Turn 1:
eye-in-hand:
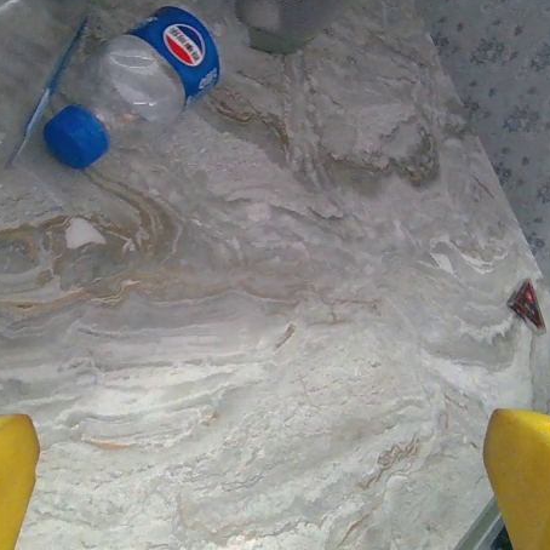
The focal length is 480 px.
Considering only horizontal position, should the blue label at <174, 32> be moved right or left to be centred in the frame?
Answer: right
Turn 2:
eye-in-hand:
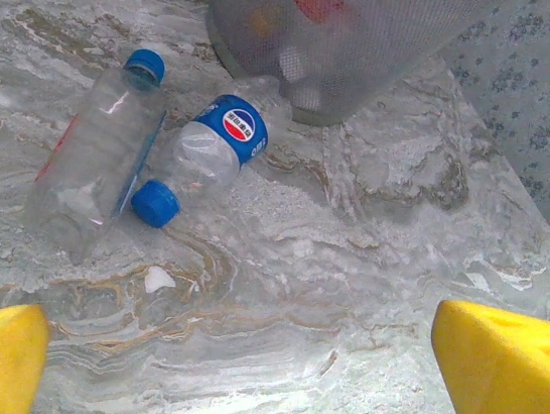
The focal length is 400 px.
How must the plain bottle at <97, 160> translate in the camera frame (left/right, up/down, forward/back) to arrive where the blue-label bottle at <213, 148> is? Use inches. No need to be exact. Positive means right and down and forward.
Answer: 3, 0, 2
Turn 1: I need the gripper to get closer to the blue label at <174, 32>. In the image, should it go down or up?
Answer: up
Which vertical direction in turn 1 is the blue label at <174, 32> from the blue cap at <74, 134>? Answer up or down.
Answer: up
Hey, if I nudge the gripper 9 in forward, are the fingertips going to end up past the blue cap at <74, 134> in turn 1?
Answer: yes
